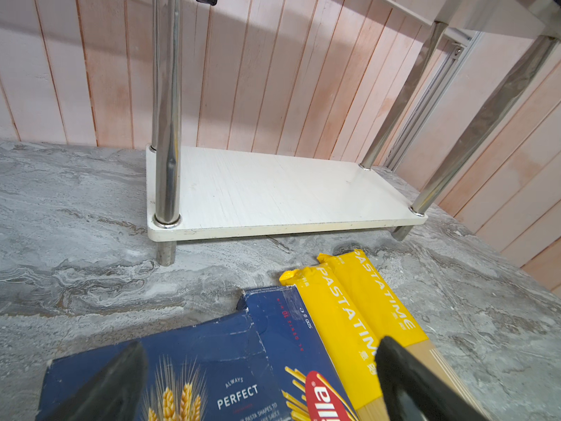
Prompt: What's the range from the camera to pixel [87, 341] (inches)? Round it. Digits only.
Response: 8

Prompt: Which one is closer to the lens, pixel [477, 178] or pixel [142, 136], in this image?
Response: pixel [142, 136]

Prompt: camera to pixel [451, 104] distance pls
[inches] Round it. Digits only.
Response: 28

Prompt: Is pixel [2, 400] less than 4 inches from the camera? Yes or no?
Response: no

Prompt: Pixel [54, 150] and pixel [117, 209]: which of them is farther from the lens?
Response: pixel [54, 150]

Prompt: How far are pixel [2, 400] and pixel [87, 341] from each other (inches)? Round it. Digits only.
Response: 2

